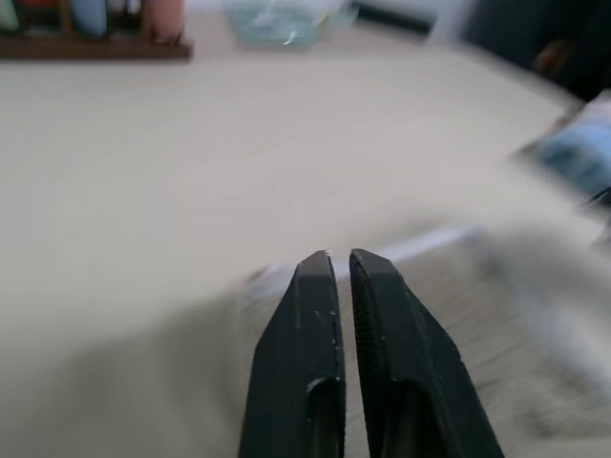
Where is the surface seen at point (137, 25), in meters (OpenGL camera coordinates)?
(-0.189, 0.232, -0.422)

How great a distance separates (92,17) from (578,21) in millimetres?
982

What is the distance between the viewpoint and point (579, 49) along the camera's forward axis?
2.666 ft

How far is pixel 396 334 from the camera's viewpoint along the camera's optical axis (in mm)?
65

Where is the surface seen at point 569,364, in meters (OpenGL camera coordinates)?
(0.155, -0.079, -0.219)

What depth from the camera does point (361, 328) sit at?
0.076 m

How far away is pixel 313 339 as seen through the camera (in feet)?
0.210

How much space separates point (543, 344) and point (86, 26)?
0.469 m

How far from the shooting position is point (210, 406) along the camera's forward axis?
0.157 m

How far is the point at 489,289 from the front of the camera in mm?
246

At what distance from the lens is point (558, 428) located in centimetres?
18.8

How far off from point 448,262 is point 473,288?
0.077 ft

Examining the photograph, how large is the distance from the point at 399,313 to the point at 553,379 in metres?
0.198

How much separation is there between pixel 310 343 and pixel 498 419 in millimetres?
171

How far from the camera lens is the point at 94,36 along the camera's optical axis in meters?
0.375

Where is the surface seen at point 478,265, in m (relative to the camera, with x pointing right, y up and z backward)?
(0.120, -0.025, -0.261)

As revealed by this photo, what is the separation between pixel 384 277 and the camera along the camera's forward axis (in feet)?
0.255
